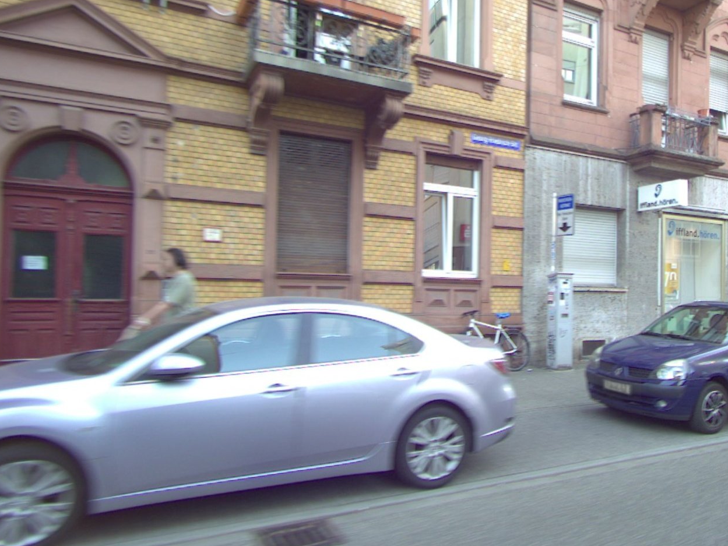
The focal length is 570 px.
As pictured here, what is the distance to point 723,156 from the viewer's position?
1283 centimetres

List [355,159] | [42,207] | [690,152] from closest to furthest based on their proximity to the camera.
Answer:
[42,207], [355,159], [690,152]

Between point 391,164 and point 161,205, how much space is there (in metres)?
3.57

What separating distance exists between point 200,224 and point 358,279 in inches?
98.5

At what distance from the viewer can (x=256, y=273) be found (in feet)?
29.0

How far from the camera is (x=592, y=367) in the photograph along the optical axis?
22.3 feet

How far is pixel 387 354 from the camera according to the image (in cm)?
449

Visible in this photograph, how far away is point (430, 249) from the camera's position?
1320cm

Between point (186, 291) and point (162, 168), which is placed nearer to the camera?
point (186, 291)

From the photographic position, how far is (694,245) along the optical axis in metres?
13.4

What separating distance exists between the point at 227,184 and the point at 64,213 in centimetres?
207

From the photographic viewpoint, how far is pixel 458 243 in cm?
1210

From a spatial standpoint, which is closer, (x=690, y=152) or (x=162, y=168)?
(x=162, y=168)

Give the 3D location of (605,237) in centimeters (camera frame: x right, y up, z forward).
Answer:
(515, 74, 1171)

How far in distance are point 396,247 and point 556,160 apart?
3.86 m

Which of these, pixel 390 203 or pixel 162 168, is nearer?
pixel 162 168

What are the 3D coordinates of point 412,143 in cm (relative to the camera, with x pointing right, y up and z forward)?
(86, 213, 984)

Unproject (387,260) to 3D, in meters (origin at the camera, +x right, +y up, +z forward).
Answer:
(0.42, 0.21, 9.68)

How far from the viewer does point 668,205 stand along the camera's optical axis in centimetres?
1207

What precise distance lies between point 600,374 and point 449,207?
6.45 m

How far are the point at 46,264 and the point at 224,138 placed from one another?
2818 mm

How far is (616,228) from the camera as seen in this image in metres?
11.6

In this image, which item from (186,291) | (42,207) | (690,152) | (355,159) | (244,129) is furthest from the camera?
(690,152)
